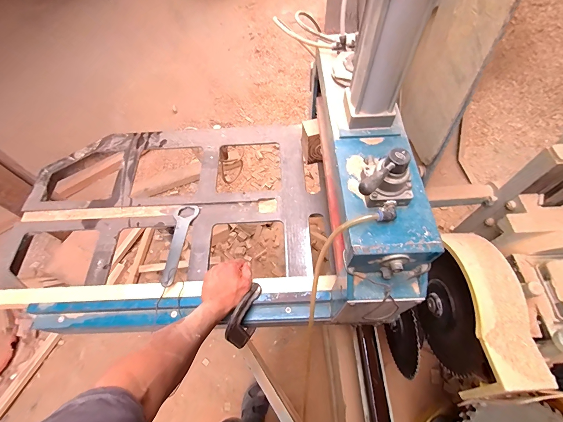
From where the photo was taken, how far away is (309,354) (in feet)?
4.196

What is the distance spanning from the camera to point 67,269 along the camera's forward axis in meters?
1.560

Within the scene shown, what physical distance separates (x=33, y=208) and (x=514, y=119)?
265.8cm

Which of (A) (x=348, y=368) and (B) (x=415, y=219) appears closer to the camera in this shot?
(B) (x=415, y=219)

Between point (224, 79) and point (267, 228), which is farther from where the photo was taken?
point (224, 79)

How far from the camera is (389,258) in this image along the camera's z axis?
0.397 meters

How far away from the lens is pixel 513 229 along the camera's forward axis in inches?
19.11

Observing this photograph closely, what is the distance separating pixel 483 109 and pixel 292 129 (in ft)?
5.921

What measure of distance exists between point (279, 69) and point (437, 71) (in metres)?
2.224

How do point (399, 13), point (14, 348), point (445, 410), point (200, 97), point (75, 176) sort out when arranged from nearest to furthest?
point (399, 13)
point (445, 410)
point (14, 348)
point (75, 176)
point (200, 97)

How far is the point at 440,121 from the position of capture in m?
0.432

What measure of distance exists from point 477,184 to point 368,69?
35.8cm

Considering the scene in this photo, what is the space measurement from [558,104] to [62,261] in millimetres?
3190

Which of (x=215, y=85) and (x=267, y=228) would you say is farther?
(x=215, y=85)

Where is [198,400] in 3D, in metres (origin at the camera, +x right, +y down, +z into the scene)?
(-0.366, 0.838, 1.269)

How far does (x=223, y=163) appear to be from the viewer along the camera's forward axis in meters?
1.081

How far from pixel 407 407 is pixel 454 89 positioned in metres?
0.957

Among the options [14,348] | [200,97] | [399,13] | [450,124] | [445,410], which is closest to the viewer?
[399,13]

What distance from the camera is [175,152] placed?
6.564ft

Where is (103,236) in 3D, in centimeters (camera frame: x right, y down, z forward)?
(-47.7, 6.8, 75.9)

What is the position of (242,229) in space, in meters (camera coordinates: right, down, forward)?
(-0.208, 0.097, 1.527)

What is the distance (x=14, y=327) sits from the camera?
4.849 feet

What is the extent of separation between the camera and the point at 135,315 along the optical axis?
62.9cm
